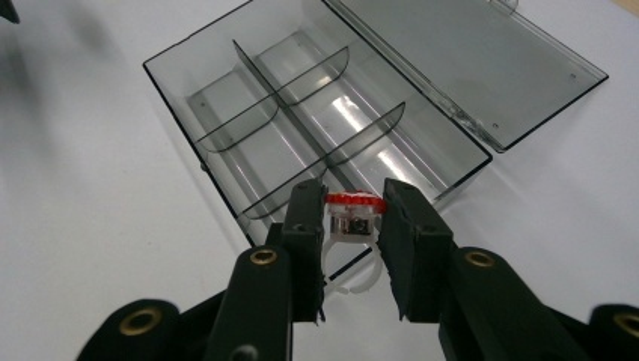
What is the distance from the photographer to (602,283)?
175 mm

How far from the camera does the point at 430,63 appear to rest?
0.238 metres

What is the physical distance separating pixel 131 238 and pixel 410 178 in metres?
0.188

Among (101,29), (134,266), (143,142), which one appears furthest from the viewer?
(101,29)

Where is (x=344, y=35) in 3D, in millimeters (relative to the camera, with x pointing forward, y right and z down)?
(258, 20, -115)

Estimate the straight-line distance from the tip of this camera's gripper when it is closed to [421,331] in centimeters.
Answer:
11.0

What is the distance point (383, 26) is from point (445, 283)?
23.7 cm

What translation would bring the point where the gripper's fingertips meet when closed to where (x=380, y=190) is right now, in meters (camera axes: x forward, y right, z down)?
(0.096, 0.030, 0.000)

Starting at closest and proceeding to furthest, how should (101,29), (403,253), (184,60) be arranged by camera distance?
(403,253) < (184,60) < (101,29)

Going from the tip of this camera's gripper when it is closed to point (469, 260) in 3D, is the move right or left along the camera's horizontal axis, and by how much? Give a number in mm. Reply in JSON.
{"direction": "right", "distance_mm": 22}

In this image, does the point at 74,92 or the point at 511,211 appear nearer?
the point at 511,211

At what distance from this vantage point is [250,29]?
0.275 m

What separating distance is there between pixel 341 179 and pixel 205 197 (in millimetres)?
93

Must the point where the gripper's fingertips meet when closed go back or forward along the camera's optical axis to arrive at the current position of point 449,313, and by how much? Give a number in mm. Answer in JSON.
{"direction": "back", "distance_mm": 45}

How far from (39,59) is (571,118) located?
1.407 ft

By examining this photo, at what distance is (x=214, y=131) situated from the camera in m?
0.211

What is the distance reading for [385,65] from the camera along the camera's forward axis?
243mm

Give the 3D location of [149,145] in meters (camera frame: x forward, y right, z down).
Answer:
(0.244, -0.126, -0.026)

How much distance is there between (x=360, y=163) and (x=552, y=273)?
0.125 meters

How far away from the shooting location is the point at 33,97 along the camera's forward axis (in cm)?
27.7

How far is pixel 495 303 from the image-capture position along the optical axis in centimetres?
5.4

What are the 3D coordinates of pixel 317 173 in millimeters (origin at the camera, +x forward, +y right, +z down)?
(212, -1, -4)

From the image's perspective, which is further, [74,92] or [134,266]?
[74,92]

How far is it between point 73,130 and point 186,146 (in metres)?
0.101

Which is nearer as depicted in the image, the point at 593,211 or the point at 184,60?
the point at 593,211

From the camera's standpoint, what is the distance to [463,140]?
0.214 m

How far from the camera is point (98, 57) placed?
0.285 metres
